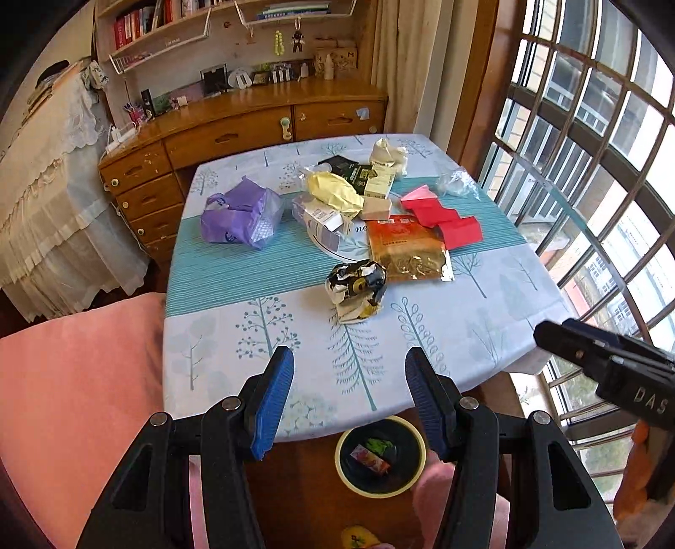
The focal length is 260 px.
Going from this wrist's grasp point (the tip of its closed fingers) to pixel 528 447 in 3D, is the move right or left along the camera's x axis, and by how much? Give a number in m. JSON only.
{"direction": "right", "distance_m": 0.053}

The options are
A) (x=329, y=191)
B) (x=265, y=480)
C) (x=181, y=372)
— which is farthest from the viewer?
(x=265, y=480)

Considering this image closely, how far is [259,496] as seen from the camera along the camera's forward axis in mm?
687

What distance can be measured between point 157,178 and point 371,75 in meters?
0.984

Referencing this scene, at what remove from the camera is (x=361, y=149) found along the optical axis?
61.2cm

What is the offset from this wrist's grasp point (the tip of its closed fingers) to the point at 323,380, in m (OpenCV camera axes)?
(-0.029, 0.075, 0.174)

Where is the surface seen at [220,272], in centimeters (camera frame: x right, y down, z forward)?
(-20.8, -2.9, 39.0)

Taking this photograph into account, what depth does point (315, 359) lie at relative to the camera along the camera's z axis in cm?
31.9

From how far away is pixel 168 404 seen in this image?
0.269 metres

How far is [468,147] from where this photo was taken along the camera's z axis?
693mm

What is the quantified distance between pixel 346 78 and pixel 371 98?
1.119 ft

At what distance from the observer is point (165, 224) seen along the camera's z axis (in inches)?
38.44

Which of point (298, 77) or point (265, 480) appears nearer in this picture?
point (265, 480)

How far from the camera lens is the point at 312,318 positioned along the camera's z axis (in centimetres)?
35.0

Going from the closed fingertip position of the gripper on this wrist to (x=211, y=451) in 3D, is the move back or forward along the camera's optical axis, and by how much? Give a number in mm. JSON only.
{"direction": "back", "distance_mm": 76}

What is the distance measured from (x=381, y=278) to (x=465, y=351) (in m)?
0.155

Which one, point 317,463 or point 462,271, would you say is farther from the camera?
point 317,463

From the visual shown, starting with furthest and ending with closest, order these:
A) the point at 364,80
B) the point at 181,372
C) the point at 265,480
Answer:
the point at 364,80, the point at 265,480, the point at 181,372

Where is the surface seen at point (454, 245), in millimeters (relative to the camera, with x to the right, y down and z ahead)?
(171, -73, 394)

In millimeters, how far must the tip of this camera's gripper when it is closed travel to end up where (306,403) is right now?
193

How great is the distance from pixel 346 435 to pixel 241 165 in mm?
760

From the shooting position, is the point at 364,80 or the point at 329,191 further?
the point at 364,80

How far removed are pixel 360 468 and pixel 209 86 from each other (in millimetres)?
1757

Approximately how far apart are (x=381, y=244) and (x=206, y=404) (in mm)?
345

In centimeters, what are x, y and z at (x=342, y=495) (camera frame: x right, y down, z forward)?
(-1.9, 72.4, 71.7)

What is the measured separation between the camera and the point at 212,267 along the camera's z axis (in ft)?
1.300

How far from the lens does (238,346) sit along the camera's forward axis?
32.5 centimetres
